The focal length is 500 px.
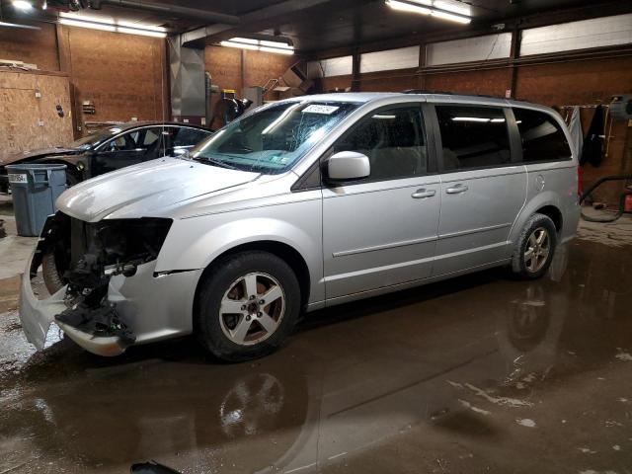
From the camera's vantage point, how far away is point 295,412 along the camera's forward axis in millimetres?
2645

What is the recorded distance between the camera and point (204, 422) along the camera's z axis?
99.8 inches

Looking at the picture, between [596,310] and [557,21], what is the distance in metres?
9.12

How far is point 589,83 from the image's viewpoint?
10664 millimetres

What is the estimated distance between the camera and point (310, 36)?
1454 centimetres

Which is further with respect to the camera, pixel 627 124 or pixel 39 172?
pixel 627 124

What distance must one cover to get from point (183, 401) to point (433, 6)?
31.8 ft

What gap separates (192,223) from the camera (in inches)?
109

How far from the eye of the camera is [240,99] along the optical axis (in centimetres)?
1595

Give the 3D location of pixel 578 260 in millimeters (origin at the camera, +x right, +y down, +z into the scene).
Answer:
(3097, 274, 5887)

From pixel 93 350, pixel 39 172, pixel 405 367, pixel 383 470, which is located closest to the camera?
pixel 383 470

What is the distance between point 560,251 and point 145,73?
39.9 feet

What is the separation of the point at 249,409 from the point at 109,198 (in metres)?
1.48

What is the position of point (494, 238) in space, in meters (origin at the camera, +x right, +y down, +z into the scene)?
(1.55, 0.01, 4.33)

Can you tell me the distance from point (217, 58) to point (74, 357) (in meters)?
14.1

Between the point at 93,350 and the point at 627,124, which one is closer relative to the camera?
the point at 93,350

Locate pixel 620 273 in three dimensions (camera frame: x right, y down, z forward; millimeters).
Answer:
(3308, 391, 5410)

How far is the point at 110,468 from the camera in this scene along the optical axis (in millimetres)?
2180

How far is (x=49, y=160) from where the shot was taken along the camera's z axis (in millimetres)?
8109

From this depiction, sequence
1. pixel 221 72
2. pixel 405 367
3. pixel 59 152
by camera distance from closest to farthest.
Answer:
1. pixel 405 367
2. pixel 59 152
3. pixel 221 72

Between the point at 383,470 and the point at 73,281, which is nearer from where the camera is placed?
the point at 383,470

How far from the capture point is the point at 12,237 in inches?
257

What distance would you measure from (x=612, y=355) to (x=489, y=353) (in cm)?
84
